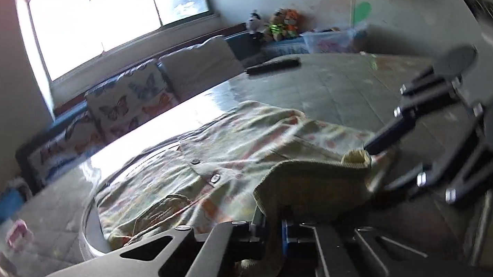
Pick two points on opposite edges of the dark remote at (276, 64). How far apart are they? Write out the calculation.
True size ≈ 16.6 cm
Edge pixels: (245, 71), (300, 60)
Size in pixels = √((300 - 245)² + (71 - 60)²) = 56 px
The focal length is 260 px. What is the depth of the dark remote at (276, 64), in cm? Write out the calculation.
Distance from the camera = focal length · true size / size in pixels = 260 · 16.6 / 56 = 77.1 cm
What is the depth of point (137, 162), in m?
0.42
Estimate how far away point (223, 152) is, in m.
0.36
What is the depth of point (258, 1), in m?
2.21
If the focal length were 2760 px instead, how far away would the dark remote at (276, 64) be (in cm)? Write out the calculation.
Distance from the camera = focal length · true size / size in pixels = 2760 · 16.6 / 56 = 818.1 cm
